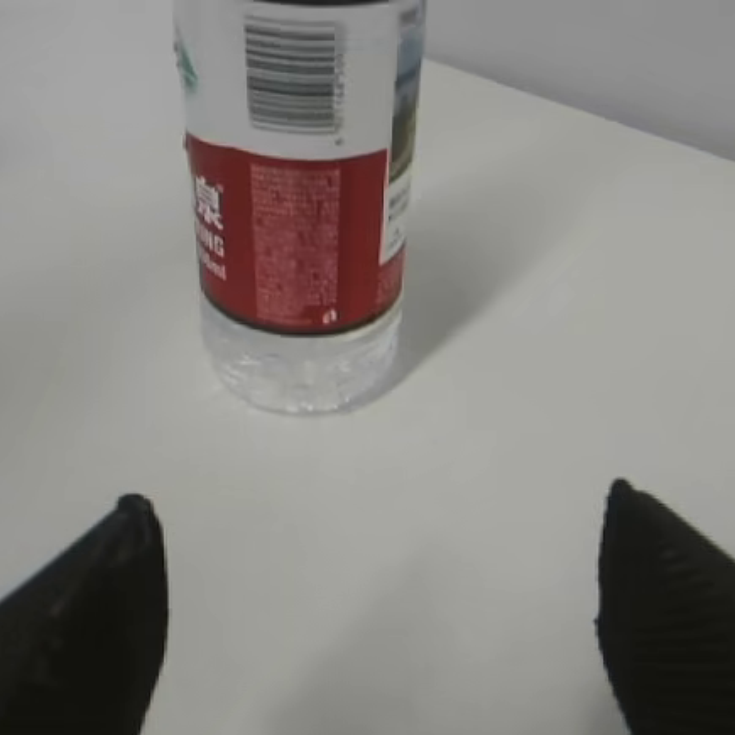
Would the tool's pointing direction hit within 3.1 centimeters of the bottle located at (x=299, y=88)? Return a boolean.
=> false
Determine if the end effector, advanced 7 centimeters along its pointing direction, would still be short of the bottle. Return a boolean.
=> true
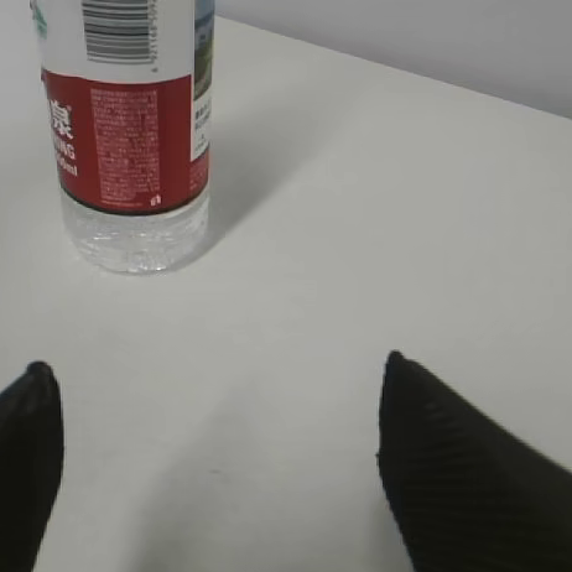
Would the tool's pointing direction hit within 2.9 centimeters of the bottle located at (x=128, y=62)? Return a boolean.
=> false
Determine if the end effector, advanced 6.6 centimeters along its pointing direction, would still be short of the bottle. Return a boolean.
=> true
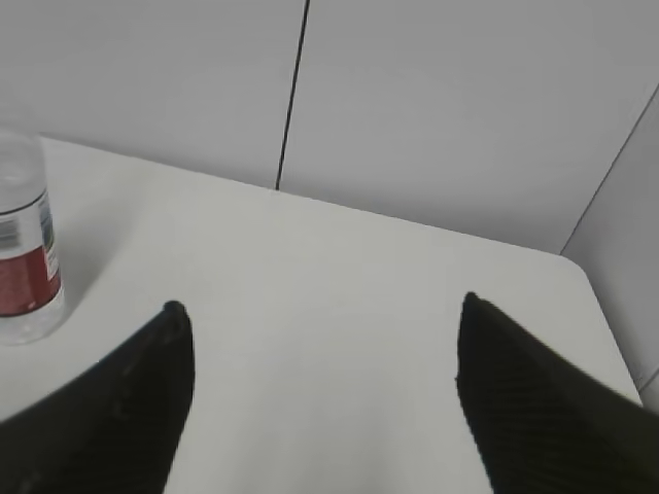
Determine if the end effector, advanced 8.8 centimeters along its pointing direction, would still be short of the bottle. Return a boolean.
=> true
